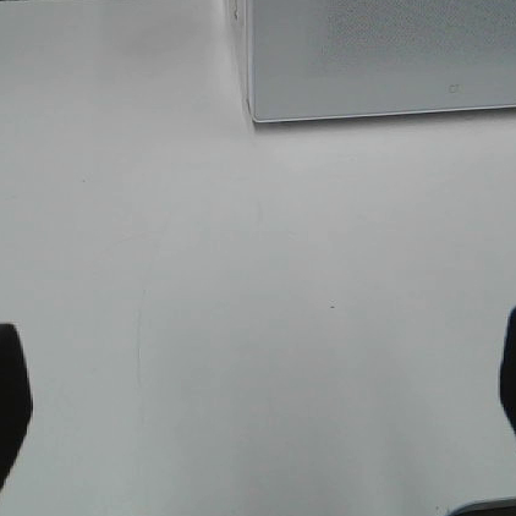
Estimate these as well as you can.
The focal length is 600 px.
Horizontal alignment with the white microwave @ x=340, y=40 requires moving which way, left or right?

right

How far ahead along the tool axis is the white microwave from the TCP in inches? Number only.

15.6

